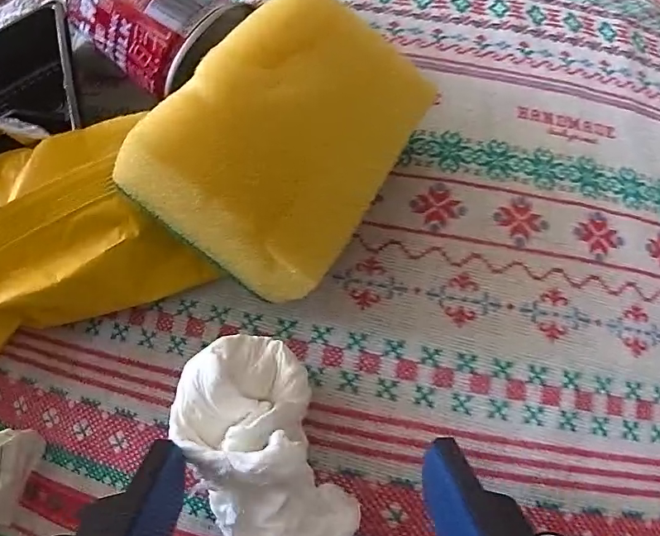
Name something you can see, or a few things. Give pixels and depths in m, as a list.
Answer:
- yellow sponge [278,135]: 0.128 m
- twisted white tissue [257,449]: 0.115 m

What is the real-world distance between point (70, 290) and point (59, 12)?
5.27 inches

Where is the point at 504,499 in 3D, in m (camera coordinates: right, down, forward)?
(0.034, 0.043, 0.087)

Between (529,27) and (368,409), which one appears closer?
(368,409)

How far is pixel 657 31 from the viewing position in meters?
0.20

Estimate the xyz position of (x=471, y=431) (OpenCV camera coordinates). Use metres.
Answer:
(0.040, 0.046, 0.135)

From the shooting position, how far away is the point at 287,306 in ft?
0.51

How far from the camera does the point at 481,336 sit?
147 millimetres

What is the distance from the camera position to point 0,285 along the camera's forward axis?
133 mm

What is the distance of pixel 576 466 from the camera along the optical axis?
12.8 centimetres

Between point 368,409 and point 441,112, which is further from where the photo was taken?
point 441,112

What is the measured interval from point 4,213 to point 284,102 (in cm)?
9.1

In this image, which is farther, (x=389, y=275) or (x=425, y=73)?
(x=425, y=73)

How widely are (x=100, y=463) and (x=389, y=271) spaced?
0.360 ft

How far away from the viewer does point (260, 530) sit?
0.11 m

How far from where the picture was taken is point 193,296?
0.526 feet

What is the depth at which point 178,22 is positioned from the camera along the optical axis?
0.494ft

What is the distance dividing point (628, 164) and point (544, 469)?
117mm
